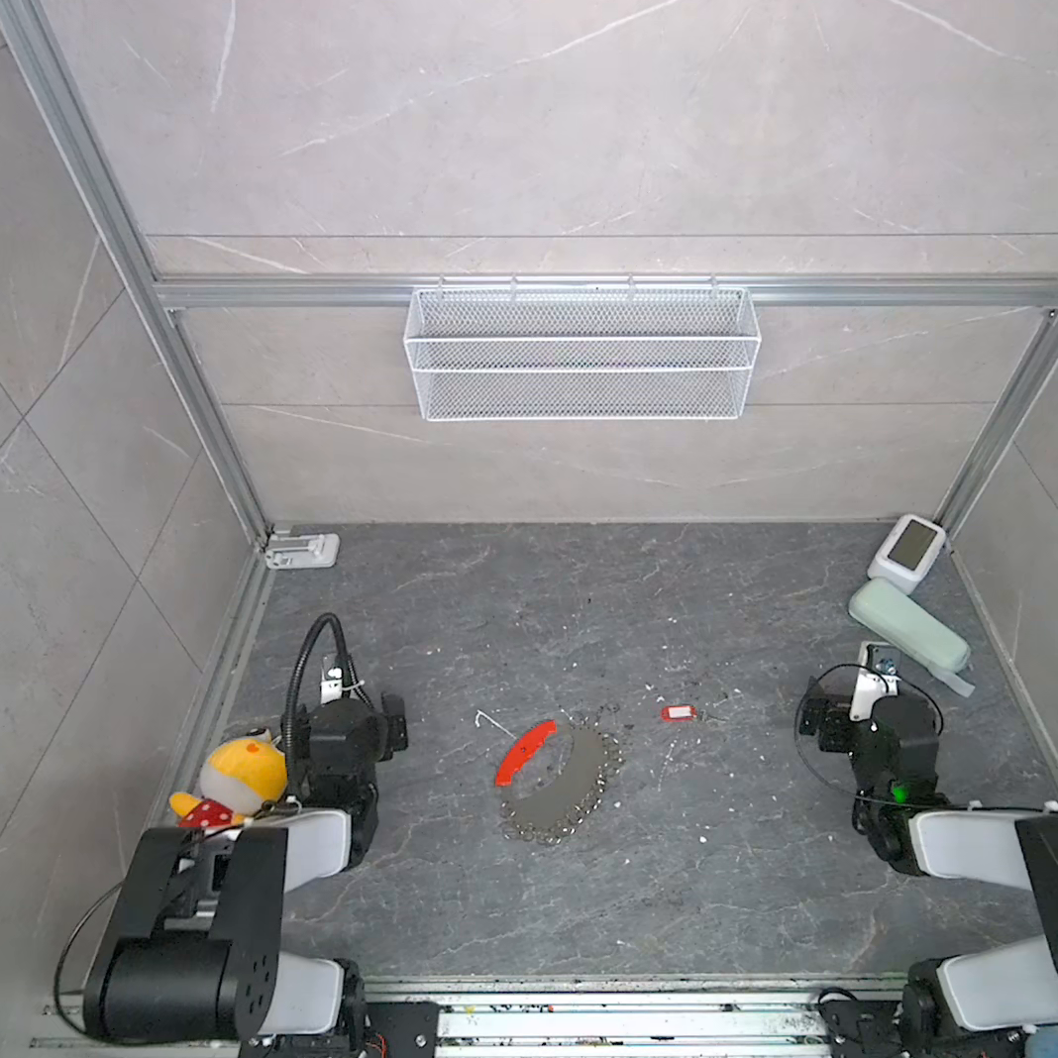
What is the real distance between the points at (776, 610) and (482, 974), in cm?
65.8
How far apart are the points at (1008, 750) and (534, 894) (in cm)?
65.8
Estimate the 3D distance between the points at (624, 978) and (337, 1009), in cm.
32.2
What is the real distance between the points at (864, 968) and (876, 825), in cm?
20.9
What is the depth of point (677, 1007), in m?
0.782
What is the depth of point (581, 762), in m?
0.954
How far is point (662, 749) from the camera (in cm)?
97.0
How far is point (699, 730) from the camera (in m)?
0.991
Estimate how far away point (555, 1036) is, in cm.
76.5
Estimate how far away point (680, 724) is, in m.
0.996
